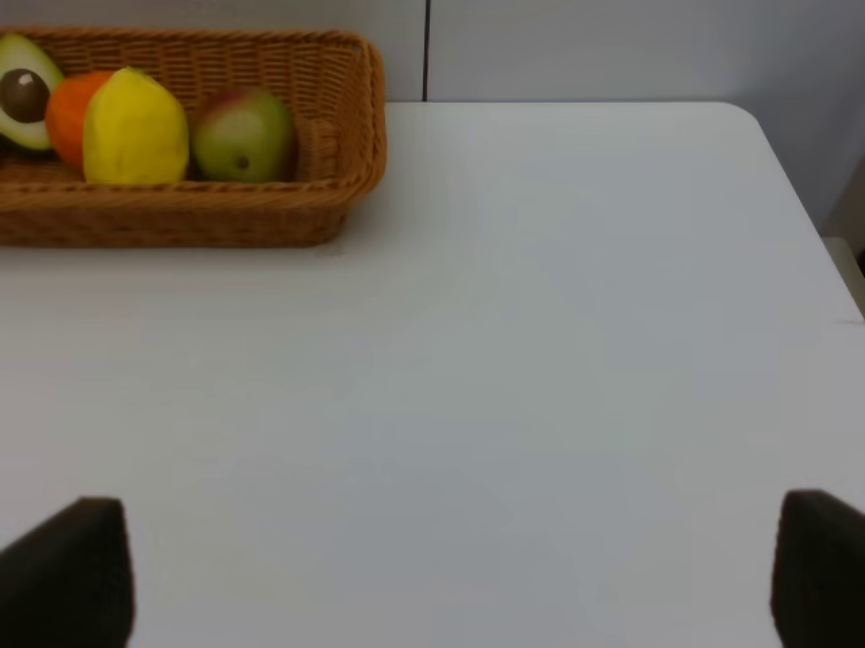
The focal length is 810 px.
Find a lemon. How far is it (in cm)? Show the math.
Location: (137, 131)
Edge pixels: (135, 70), (135, 182)
Span in the image = 182 - 70 = 112 px
True span: about 7.3 cm
Distance = focal length * true span / span in the image = 810 * 7.3 / 112 = 52.8 cm
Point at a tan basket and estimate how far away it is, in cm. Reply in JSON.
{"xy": [326, 73], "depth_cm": 63.5}
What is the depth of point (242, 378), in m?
0.47
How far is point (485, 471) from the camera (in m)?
0.44
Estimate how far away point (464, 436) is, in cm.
45.2
